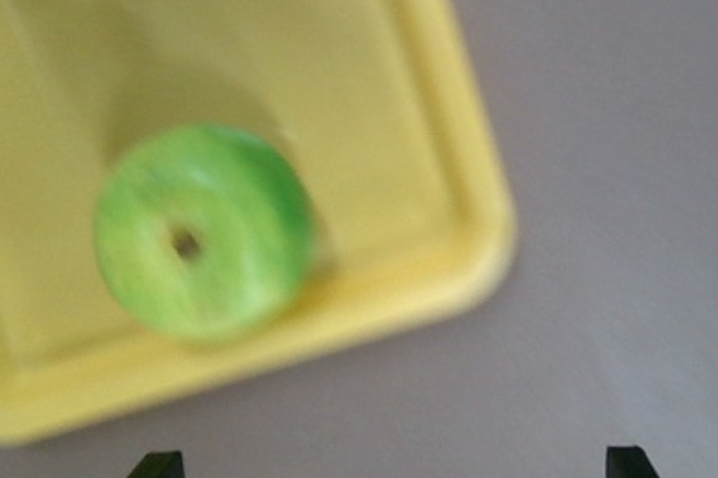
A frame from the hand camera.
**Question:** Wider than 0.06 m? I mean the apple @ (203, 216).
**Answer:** Yes

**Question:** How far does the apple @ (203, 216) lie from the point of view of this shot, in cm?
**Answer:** Looks like 25.2 cm.

